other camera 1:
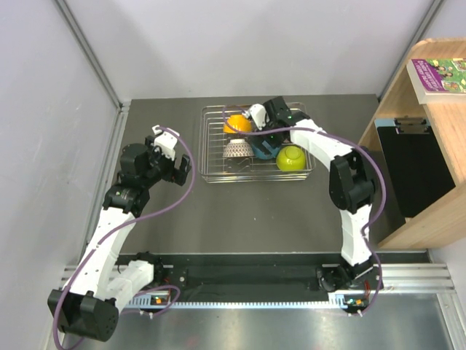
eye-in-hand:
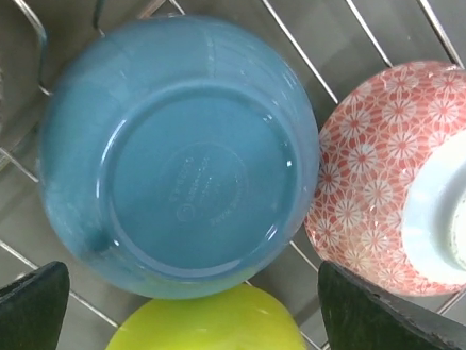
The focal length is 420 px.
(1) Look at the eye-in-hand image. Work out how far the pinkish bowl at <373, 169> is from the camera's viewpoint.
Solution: That's 0.175 metres.
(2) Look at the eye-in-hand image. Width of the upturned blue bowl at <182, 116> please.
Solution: Around 0.104 metres across.
